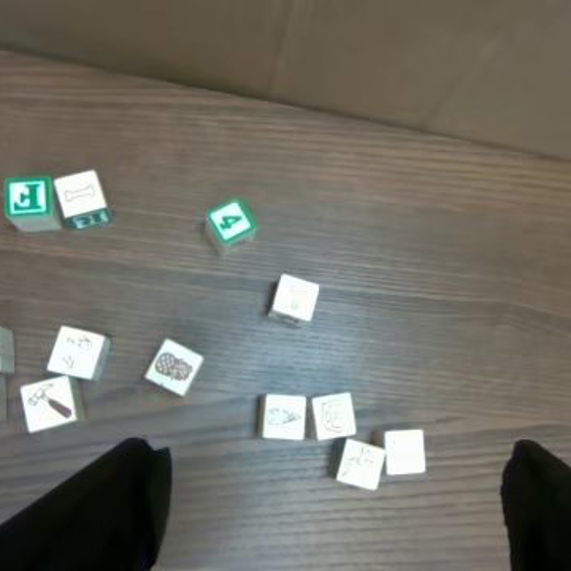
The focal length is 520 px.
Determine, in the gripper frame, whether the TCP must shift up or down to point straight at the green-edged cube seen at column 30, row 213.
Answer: down
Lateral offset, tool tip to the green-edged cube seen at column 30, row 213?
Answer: 20.4cm to the left
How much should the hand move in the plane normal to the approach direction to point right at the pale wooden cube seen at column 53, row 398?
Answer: 17.6cm to the left / 14.3cm down
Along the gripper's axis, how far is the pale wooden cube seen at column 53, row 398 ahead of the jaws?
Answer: 19.9cm
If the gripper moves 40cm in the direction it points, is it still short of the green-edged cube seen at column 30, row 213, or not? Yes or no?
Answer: no
